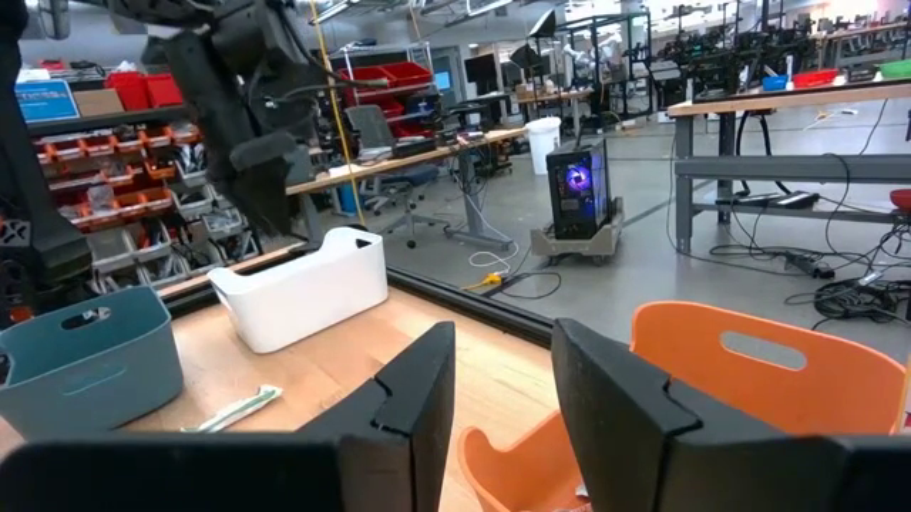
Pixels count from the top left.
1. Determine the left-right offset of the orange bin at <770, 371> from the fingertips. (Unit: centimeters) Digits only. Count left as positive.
-17.9
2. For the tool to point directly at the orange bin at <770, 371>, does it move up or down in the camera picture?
down
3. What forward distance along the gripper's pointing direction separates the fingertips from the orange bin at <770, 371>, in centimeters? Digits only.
14.1
